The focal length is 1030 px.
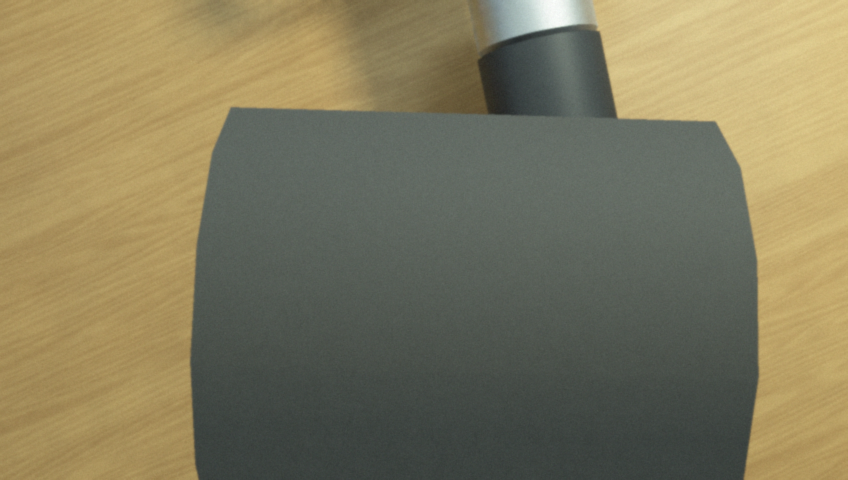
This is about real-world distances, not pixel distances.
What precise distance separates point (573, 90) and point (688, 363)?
305 mm

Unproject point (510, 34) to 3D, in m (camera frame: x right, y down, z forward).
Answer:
(0.037, -0.088, 0.442)

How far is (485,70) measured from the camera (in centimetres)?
45.7

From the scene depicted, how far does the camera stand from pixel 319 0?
0.544 m

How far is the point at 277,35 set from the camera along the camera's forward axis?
54.1cm

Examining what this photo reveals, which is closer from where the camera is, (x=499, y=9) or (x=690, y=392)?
(x=690, y=392)

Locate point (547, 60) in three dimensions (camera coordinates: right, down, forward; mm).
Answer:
(52, -76, 438)

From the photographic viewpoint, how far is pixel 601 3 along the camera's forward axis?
1.786 feet

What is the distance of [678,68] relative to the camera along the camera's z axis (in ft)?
1.772

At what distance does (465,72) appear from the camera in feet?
1.768

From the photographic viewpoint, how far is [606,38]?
54.2cm

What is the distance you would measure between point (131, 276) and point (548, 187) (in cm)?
40.7

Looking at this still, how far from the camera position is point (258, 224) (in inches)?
5.86

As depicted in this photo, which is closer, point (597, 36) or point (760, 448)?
point (597, 36)

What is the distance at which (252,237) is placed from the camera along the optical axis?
0.148 m

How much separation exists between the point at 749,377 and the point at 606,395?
0.066 ft

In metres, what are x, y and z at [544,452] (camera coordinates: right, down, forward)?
(0.017, 0.031, 0.149)

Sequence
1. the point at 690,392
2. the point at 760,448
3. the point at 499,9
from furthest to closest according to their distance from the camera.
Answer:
the point at 760,448 → the point at 499,9 → the point at 690,392

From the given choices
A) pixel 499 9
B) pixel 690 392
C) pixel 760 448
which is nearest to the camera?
pixel 690 392

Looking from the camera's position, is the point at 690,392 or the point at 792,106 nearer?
the point at 690,392

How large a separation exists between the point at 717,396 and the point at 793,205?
41.5 cm

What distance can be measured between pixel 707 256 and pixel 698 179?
0.014 meters
